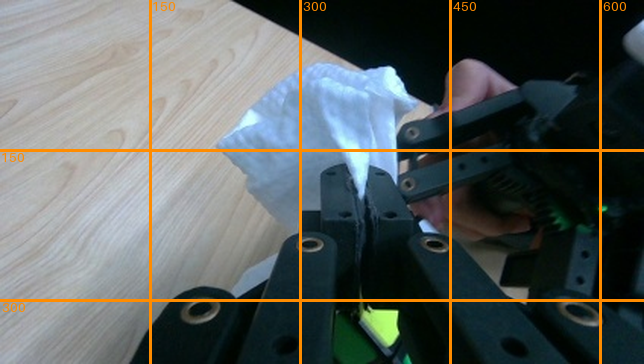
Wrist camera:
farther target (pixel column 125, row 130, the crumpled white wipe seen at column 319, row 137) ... pixel column 125, row 130
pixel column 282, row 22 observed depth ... 495mm
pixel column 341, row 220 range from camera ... 79mm
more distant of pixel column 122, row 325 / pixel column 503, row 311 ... pixel column 122, row 325
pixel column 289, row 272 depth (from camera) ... 64mm
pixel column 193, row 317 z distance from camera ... 56mm
